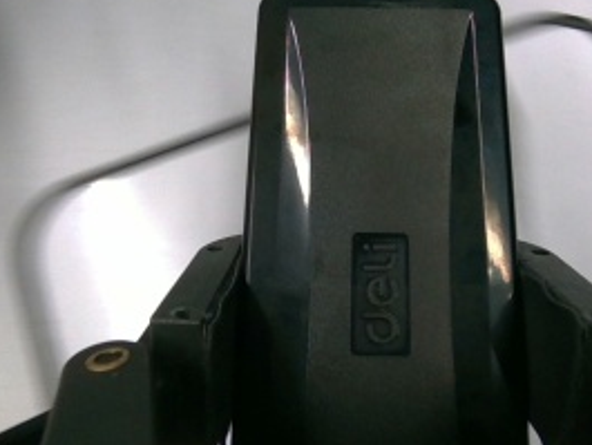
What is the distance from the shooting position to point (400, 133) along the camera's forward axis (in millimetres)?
81

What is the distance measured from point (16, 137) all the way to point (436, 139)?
110 millimetres

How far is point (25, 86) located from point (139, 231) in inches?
2.17

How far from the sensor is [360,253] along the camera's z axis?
7.7cm

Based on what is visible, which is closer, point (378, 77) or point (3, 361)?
point (378, 77)

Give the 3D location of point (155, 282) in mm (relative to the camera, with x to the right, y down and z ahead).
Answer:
(-33, 14, 116)

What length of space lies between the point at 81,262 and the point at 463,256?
8.9cm

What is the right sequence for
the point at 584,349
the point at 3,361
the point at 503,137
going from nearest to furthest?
the point at 584,349, the point at 503,137, the point at 3,361

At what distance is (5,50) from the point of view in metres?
0.139

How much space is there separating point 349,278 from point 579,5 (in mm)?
112

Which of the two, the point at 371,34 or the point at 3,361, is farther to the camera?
the point at 3,361

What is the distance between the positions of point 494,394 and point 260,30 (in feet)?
0.236

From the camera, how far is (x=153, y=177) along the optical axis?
123 mm

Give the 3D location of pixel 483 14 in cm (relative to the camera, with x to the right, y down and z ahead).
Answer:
(3.3, -3.7, 8.5)

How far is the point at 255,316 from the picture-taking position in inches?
3.02

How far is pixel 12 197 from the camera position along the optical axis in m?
0.128

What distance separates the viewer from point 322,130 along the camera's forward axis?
82 millimetres

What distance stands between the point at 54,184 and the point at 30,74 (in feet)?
0.110

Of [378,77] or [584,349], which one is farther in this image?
[378,77]

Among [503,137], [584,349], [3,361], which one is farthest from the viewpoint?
[3,361]

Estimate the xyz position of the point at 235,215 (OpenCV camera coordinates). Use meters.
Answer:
(-0.014, -0.002, 0.119)

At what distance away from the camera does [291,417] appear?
0.238 ft

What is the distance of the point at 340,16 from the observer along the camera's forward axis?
86 millimetres
